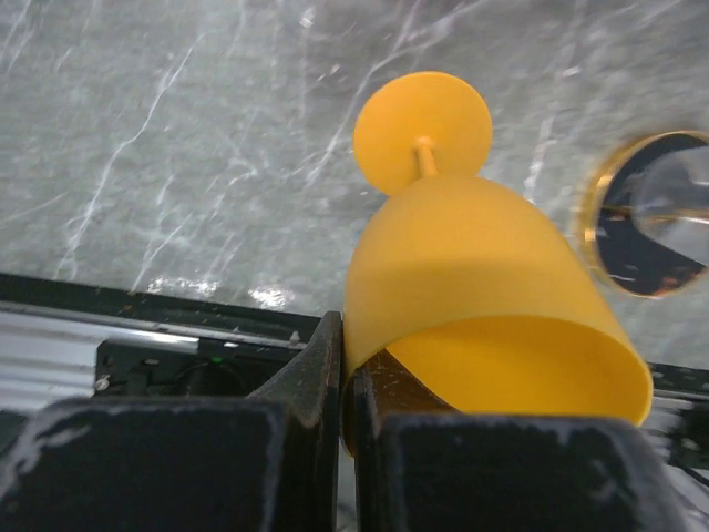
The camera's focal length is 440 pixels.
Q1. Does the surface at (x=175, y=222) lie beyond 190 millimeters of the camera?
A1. yes

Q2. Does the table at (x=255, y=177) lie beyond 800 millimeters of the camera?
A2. no

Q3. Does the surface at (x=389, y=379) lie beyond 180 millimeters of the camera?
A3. no

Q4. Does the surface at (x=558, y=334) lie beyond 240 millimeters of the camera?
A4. no

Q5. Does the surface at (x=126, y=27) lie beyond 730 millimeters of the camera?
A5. no

